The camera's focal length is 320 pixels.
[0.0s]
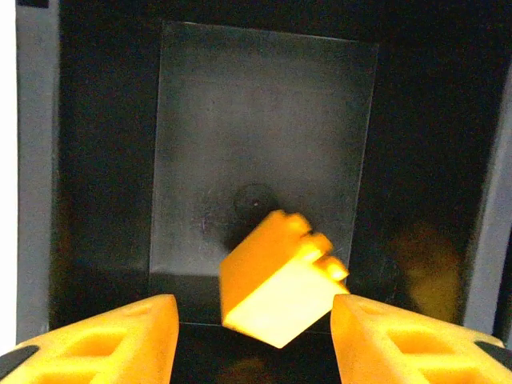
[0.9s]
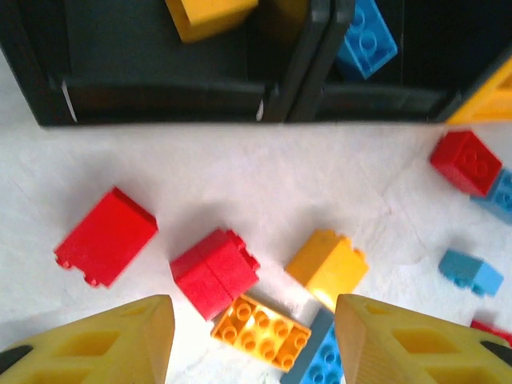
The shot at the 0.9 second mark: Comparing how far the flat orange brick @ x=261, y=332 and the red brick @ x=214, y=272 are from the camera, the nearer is the red brick.
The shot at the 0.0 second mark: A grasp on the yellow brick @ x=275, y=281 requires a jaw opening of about 0.051 m.
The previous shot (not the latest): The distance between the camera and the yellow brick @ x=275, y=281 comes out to 0.113 m.
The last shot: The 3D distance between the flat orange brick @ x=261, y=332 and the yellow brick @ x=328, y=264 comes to 0.061 m.
